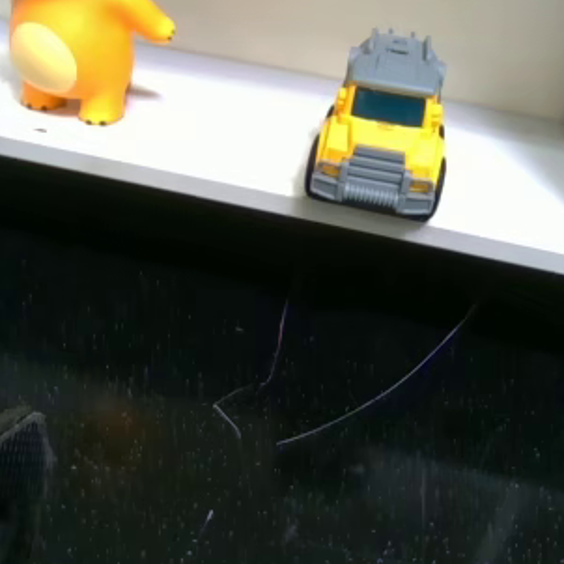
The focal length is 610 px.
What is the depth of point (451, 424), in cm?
31.4
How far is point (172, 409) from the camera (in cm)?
30.1
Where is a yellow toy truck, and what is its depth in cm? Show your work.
Pixel: (376, 163)
Edges: (331, 109), (442, 133)
Size in pixels = √((442 - 331)² + (133 - 109)²) = 114 px
Real size ≈ 5.1 cm
Distance from the camera = focal length · real size / size in pixels = 610 · 5.1 / 114 = 27.3 cm
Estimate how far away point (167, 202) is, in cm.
46.4
